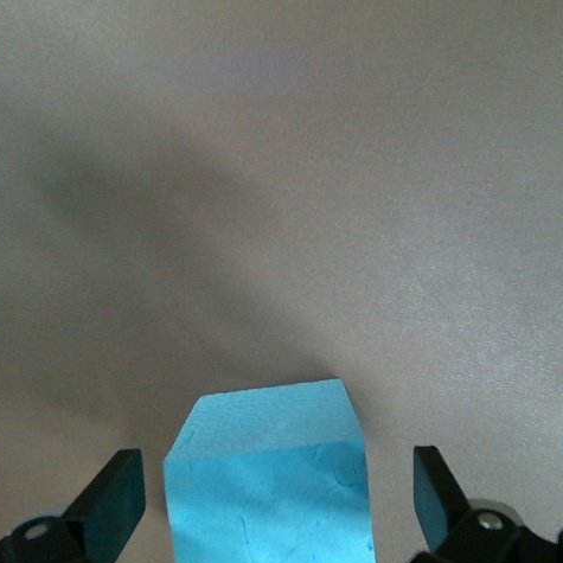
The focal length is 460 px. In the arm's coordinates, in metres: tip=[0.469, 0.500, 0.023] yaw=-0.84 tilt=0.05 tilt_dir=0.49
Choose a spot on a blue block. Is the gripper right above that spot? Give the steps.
Blue block: pixel (269, 474)
Where the gripper would land: (279, 453)
Error right in the picture ≈ -0.001 m
Error up in the picture ≈ 0.008 m (measured in the arm's xy plane; from this camera angle, the point appears below the landing spot)
Picture right, in the arm's axes = (cos(yaw), sin(yaw)) = (cos(-0.84), sin(-0.84)) = (0.667, -0.745)
Picture up, in the arm's axes = (-sin(yaw), cos(yaw)) = (0.745, 0.667)
Move = error right × picture right + error up × picture up = -0.001 × (0.667, -0.745) + 0.008 × (0.745, 0.667) = (0.005, 0.006) m
New position = tip + move = (0.469, 0.500) + (0.005, 0.006) = (0.474, 0.506) m
Length of the move = √(0.005² + 0.006²) = 0.008 m
Lined up (within 0.02 m)? 0.008 < 0.02, so yes
